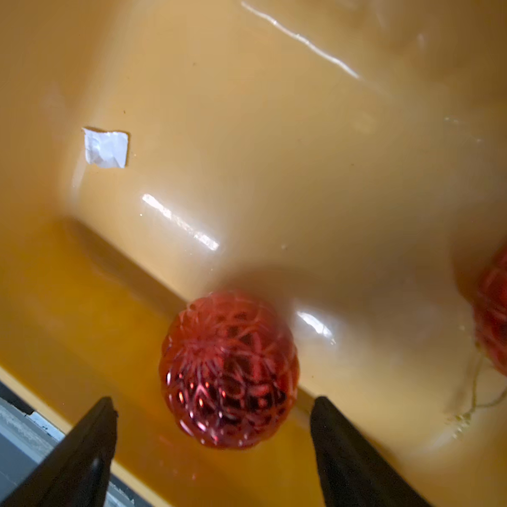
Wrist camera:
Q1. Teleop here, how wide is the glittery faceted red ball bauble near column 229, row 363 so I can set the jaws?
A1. 5.3 cm

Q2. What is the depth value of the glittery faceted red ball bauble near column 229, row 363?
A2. 9.9 cm

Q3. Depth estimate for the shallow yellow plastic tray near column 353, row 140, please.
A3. 10.9 cm

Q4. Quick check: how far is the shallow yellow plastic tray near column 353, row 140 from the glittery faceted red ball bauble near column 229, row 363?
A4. 9.1 cm

